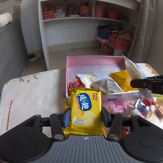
Which is farther away in this picture, the pink box near (94, 60) or the red packet near (78, 82)?
Answer:
The pink box.
Depth to the plain yellow packet near (122, 80), please. (Unit: mm)
Answer:
276 millimeters.
Quick one: depth of the yellow cracker pack near (86, 109)? (Unit: mm)
Answer:
134 millimeters.
which one is more distant point (17, 66) or point (9, 77)
Answer:
Point (17, 66).
What is the distance between the camera and point (37, 97)? (Unit: mm)
Answer:
270 millimeters.
What's the camera's distance to point (142, 53)? (Unit: mm)
Answer:
765 millimeters.
